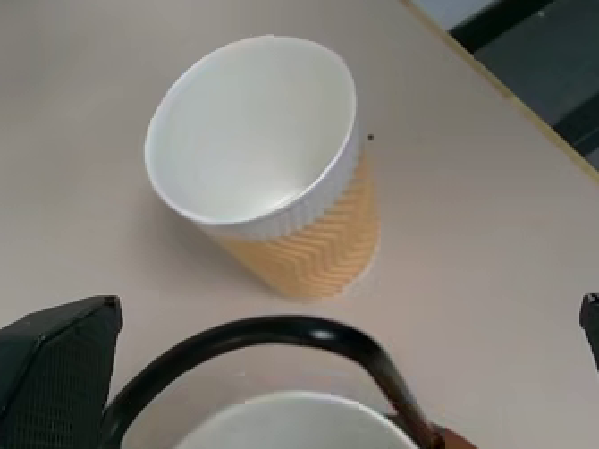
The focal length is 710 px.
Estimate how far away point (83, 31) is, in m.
0.399
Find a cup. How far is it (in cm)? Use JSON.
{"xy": [256, 145], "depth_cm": 25.2}
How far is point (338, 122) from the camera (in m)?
0.229
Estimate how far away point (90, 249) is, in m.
0.328
